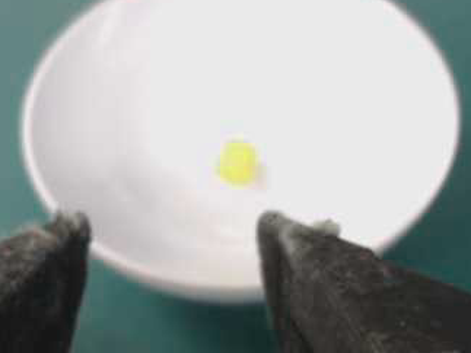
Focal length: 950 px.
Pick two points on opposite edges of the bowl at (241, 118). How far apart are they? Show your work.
True size ~ 15.5 cm
Edge pixels: (43, 201), (436, 45)
Size in pixels = sqrt((436 - 43)**2 + (201 - 45)**2) = 423 px
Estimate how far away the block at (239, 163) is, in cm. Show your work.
True size ~ 1.8 cm
Edge pixels: (239, 140), (239, 185)
Size in pixels = 185 - 140 = 45 px
Depth = focal length * true size / size in pixels = 950 * 1.8 / 45 = 38.0 cm
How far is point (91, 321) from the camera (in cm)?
36.5
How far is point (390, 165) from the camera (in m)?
0.360
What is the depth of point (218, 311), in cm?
36.5
